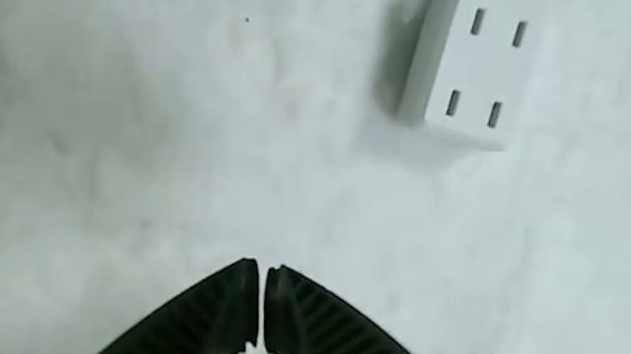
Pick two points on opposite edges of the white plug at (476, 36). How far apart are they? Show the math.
Actual span ≈ 3.1 cm
Edge pixels: (424, 21), (534, 54)
Apparent span = sqrt((534 - 424)^2 + (54 - 21)^2) = 115 px
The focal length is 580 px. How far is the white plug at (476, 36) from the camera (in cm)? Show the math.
Depth = focal length * actual span / apparent span = 580 * 3.1 / 115 = 15.6 cm
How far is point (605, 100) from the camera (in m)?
0.182
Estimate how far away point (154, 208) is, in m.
0.177
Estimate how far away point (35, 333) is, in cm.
18.0
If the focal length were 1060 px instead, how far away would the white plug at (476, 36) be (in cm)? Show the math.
Depth = focal length * actual span / apparent span = 1060 * 3.1 / 115 = 28.6 cm
